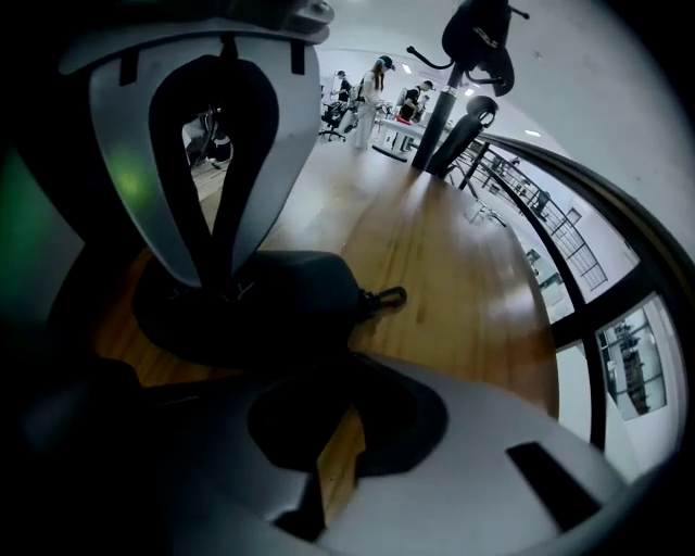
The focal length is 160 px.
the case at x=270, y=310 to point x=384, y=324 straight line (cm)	9.1
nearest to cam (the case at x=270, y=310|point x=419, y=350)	case at x=270, y=310
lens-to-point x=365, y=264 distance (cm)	16.5
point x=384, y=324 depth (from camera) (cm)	13.3
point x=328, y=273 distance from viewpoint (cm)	9.6
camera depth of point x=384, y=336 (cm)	12.7
